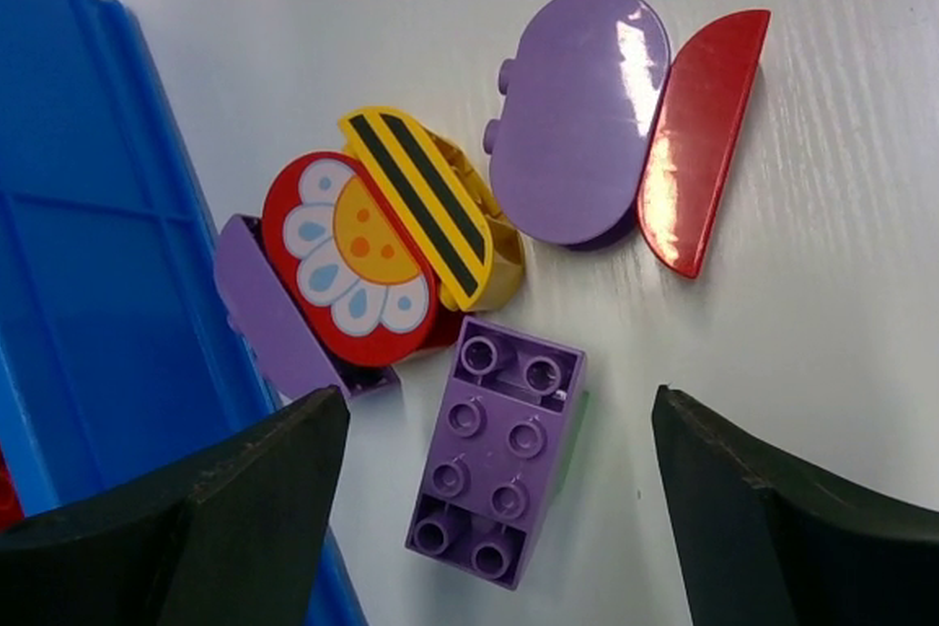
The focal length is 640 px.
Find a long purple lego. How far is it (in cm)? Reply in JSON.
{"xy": [294, 361], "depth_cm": 17.9}
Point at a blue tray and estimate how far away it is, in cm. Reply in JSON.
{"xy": [126, 375], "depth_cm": 16.6}
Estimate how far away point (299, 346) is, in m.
0.18
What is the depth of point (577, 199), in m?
0.16
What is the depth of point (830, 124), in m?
0.17
